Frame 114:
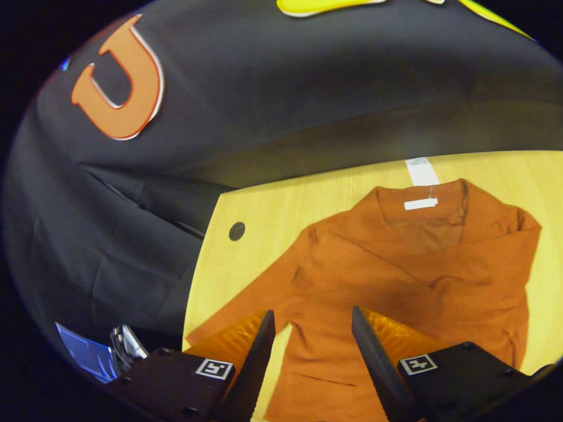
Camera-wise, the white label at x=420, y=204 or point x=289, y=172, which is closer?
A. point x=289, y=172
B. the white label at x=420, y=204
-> B. the white label at x=420, y=204
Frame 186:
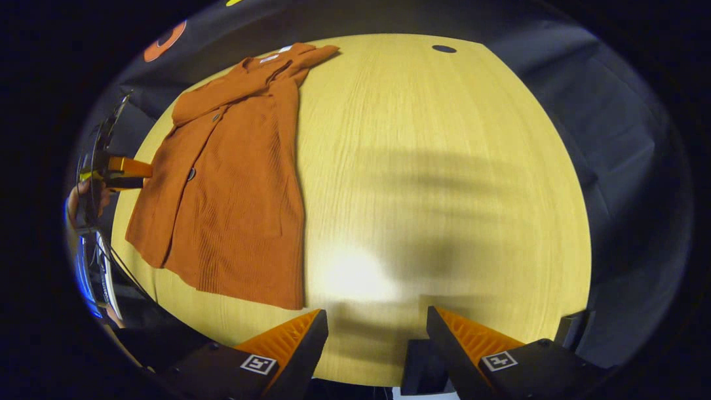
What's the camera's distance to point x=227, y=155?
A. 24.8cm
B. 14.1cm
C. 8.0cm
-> A. 24.8cm
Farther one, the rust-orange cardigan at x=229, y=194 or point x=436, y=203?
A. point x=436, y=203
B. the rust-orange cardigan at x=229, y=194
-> B. the rust-orange cardigan at x=229, y=194
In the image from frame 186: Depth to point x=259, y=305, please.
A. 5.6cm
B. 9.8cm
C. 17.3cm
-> C. 17.3cm
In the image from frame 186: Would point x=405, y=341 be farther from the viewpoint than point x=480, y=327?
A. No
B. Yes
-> B. Yes
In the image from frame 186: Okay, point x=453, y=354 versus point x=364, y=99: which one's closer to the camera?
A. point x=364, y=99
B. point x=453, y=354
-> B. point x=453, y=354
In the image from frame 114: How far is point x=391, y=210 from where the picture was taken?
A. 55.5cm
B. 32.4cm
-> B. 32.4cm
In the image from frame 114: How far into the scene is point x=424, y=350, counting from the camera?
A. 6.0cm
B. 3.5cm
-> A. 6.0cm
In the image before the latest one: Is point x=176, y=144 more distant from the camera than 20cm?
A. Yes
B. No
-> A. Yes
